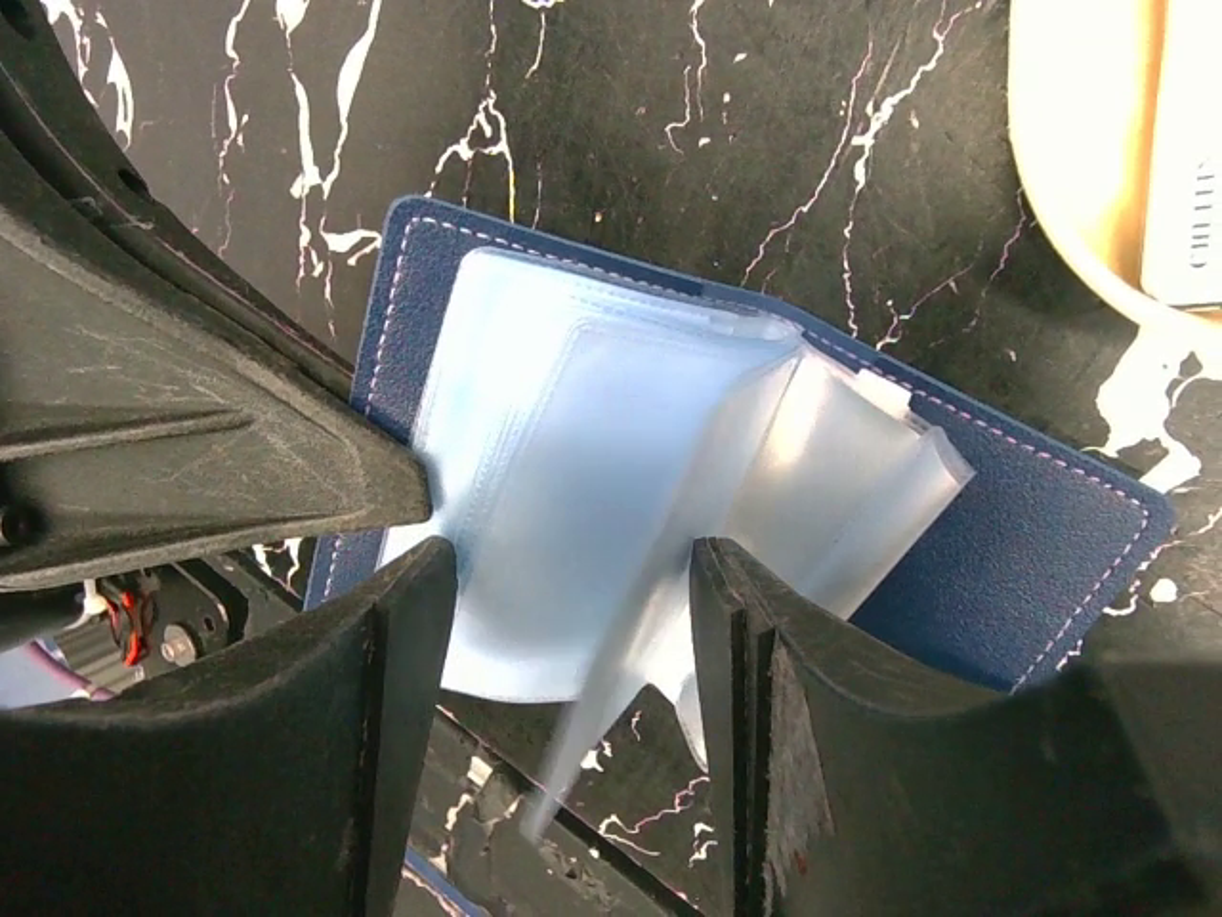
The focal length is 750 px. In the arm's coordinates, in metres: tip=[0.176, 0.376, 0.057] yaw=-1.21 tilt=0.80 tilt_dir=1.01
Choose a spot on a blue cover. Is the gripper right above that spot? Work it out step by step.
Blue cover: at (1051, 530)
Where the gripper would land: (571, 550)
Gap right in the picture: about 0.081 m
Gap up in the picture: about 0.009 m
Picture right, in the arm's axes = (cos(yaw), sin(yaw)) = (cos(-1.21), sin(-1.21)) = (0.353, -0.936)
Picture up, in the arm's axes = (-sin(yaw), cos(yaw)) = (0.936, 0.353)
Move = gap right * picture right + gap up * picture up = 0.081 * (0.353, -0.936) + 0.009 * (0.936, 0.353) = (0.037, -0.073) m
Target = tip + move = (0.176, 0.376) + (0.037, -0.073) = (0.213, 0.303) m
Length of the move = sqrt(0.037^2 + (-0.073)^2) = 0.082 m
Lined up (within 0.02 m)? 0.082 >= 0.02, so no
